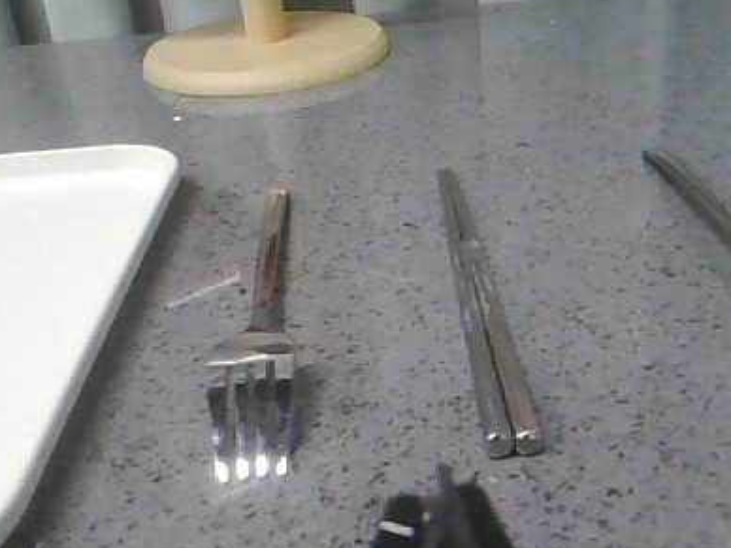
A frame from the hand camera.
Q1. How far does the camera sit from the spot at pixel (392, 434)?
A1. Around 24.3 centimetres

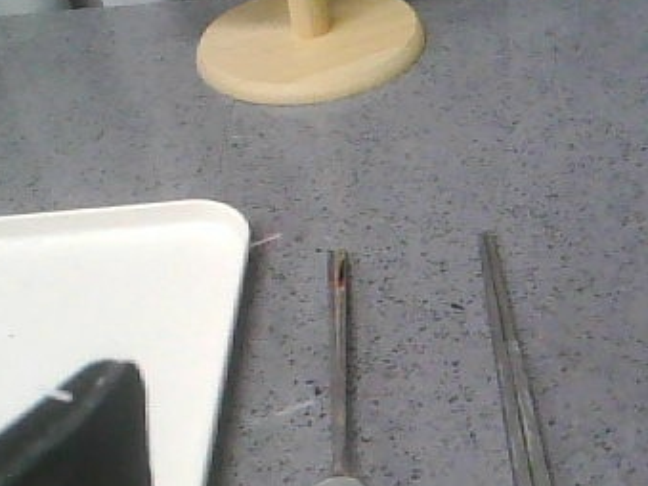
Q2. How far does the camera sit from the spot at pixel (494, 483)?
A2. Around 34.1 centimetres

